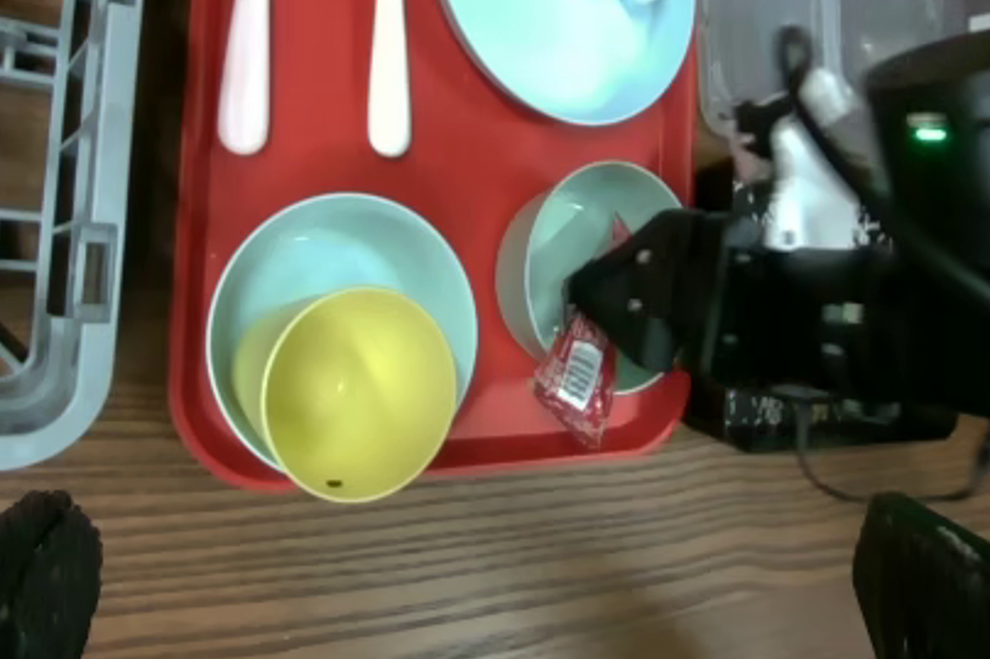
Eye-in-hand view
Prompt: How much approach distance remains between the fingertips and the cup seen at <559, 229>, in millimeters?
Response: 325mm.

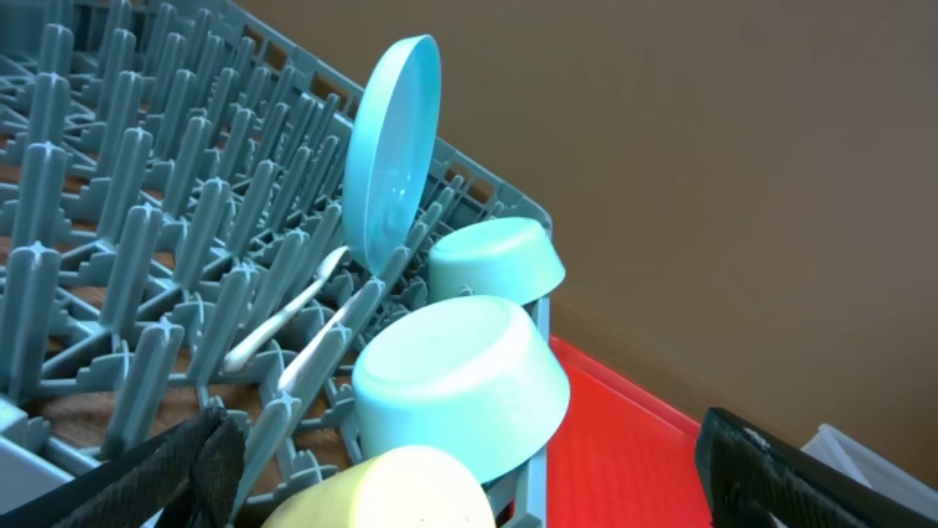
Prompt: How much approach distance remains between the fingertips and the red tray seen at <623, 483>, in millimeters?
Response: 206mm.

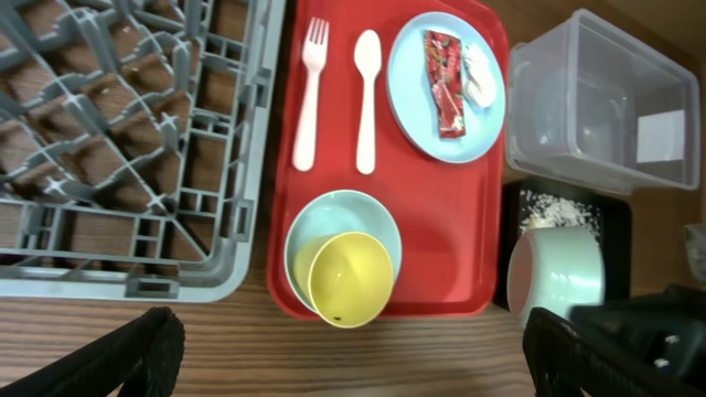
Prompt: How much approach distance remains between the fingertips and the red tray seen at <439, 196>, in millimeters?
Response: 328mm.

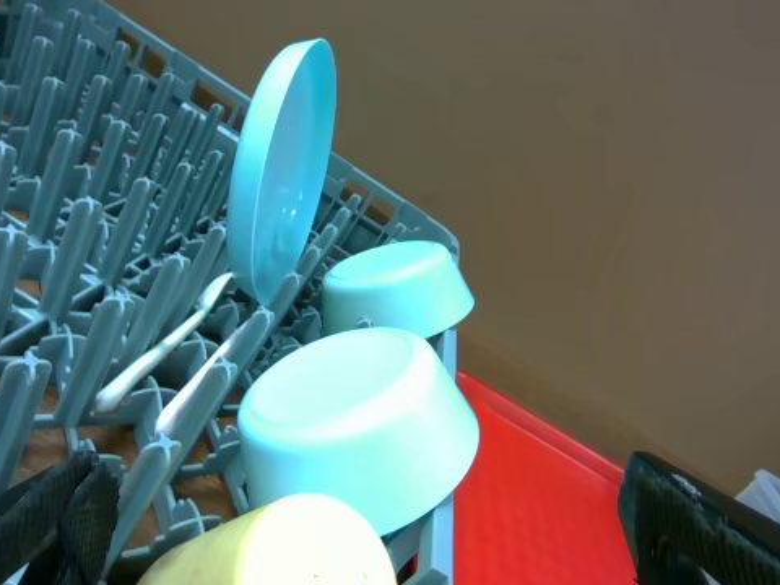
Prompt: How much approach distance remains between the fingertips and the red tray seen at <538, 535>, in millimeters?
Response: 206mm.

